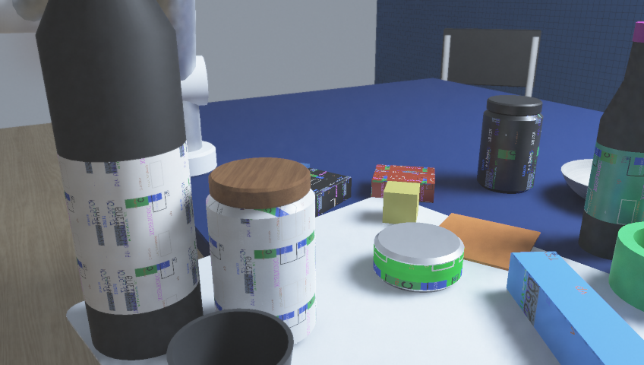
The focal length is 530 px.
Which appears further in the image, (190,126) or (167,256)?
(190,126)

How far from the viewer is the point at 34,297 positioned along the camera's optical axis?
6.142 ft

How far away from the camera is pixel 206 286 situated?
49.1 cm

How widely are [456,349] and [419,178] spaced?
0.321m

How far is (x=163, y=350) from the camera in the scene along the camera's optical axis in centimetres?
39.8

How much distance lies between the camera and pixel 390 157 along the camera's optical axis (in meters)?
0.870

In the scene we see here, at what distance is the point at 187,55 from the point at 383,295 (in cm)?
43.7

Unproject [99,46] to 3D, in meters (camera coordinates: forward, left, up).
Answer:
(0.316, 0.134, 0.082)

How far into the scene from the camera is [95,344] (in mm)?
405

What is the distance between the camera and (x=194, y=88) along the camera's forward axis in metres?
0.749

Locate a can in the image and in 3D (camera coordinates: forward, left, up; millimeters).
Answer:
(418, 257), at (469, -85, -66)

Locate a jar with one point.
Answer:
[264,239]

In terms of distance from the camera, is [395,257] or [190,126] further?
[190,126]

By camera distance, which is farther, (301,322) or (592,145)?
(592,145)

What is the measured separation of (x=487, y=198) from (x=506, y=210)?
4.3cm

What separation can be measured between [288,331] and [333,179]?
39.7cm

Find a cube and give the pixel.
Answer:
(400, 202)

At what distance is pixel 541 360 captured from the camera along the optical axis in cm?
39.1

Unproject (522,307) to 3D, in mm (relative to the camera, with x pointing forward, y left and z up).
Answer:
(450, -171, -107)

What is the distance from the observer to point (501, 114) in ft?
2.247
